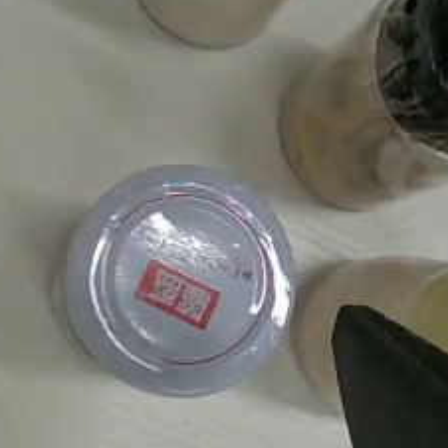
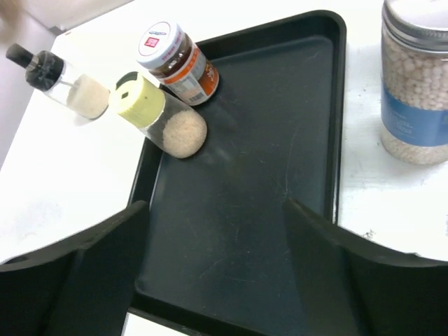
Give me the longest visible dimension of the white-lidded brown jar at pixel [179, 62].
104mm

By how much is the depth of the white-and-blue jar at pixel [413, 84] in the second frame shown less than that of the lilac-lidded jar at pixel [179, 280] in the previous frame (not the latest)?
61mm

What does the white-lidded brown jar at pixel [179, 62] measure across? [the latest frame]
58mm

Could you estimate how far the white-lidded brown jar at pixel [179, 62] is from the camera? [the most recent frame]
300mm

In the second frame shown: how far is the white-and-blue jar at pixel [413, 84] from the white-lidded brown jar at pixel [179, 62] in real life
230mm

